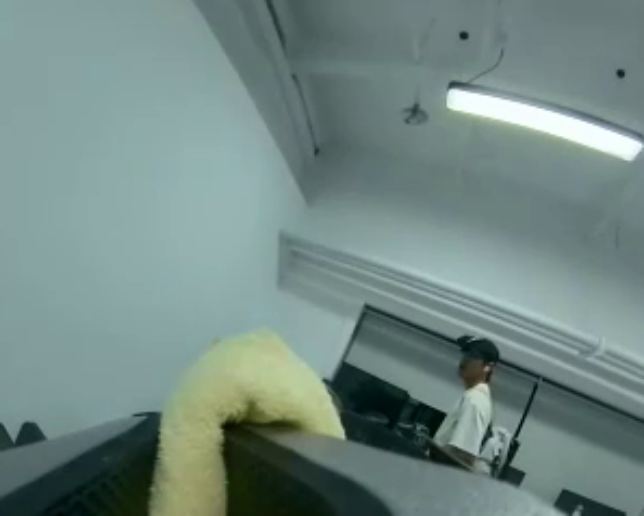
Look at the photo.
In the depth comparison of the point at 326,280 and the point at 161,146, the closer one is the point at 161,146.
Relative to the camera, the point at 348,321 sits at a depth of 3.4 meters.
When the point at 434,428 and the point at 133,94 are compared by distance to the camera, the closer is the point at 133,94.
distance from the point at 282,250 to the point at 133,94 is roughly 2.3 meters
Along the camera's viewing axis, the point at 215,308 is 2.4 meters out.
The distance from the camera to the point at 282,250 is 3.3 meters.
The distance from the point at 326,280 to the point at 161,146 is 2.4 meters.
